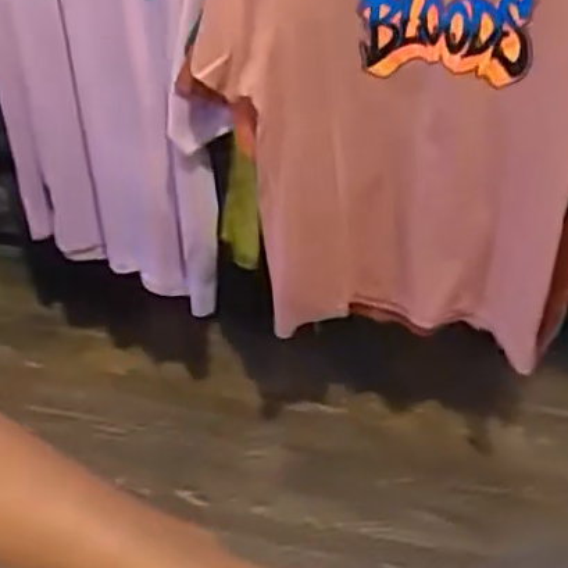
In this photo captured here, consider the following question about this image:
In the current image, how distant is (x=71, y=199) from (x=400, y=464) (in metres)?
0.774

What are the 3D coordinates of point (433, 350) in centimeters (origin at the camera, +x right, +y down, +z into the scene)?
(29.9, 13.1, 165.1)

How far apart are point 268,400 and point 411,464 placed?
11.94 inches

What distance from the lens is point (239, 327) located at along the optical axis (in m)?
1.670

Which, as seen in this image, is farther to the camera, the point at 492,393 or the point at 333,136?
the point at 492,393

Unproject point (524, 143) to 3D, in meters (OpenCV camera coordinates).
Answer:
(0.291, -0.171, 0.989)

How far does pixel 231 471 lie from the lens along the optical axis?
1598 millimetres

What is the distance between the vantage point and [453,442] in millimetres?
1580

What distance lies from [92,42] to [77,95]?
0.117 meters

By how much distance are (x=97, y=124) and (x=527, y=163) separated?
0.665m

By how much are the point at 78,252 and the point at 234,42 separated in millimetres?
598

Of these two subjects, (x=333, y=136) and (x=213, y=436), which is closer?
(x=333, y=136)

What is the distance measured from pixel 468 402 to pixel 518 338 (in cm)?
47.4

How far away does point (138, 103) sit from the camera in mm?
1223

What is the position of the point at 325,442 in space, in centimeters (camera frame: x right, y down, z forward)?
(8.0, 30.3, 159.7)

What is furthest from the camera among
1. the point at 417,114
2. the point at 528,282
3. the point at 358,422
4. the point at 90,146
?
the point at 358,422

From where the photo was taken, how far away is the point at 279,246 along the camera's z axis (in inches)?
45.35

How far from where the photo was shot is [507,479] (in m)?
1.515

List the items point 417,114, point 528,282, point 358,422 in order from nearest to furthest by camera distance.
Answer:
point 417,114, point 528,282, point 358,422

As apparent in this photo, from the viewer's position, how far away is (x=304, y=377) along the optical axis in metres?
1.660

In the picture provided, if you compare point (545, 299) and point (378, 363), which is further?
point (378, 363)

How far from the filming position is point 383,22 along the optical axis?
890mm

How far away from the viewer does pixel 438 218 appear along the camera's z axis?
1111 mm
